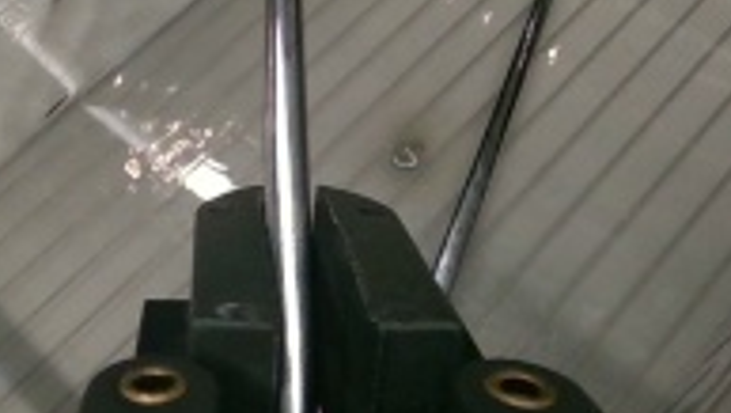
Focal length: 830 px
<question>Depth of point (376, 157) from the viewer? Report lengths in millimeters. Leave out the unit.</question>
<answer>200</answer>
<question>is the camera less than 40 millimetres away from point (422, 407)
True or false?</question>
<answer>false</answer>
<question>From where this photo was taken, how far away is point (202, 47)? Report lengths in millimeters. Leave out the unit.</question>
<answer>212</answer>
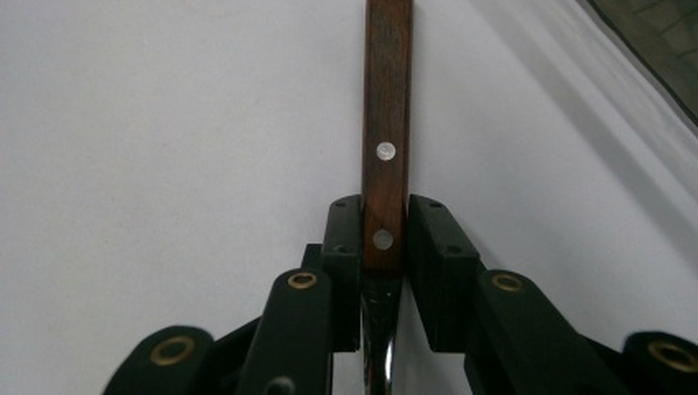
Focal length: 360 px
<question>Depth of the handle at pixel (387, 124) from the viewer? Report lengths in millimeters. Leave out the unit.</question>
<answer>90</answer>
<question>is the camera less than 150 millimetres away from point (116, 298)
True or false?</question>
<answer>true</answer>
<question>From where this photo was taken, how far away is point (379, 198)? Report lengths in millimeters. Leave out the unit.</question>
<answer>89</answer>
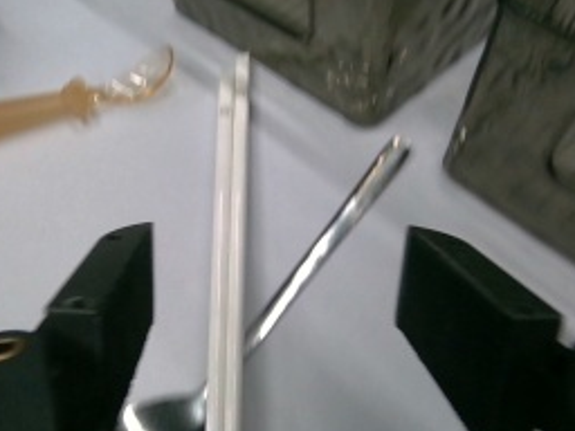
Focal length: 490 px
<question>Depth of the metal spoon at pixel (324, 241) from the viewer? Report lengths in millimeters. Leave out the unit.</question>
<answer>194</answer>
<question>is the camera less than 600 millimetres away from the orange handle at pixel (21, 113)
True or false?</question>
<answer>true</answer>
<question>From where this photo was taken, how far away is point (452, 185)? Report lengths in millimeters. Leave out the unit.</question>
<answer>206</answer>
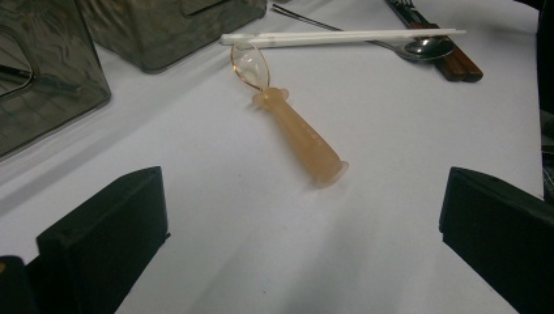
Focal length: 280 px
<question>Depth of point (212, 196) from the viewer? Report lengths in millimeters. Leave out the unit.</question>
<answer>152</answer>
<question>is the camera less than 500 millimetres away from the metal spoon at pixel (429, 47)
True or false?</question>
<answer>true</answer>
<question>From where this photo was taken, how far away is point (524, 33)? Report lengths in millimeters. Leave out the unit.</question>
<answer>355</answer>
